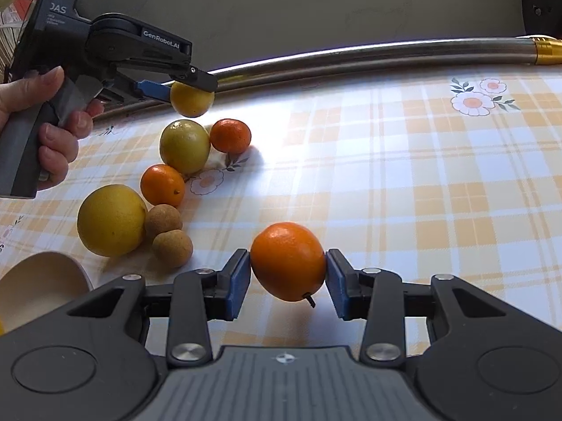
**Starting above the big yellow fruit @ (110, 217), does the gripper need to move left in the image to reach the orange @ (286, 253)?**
no

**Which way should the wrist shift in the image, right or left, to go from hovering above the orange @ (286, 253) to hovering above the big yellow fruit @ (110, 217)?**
left

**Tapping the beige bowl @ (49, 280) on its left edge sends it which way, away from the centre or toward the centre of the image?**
toward the centre

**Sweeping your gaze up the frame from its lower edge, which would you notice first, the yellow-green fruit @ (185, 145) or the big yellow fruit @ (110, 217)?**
the big yellow fruit

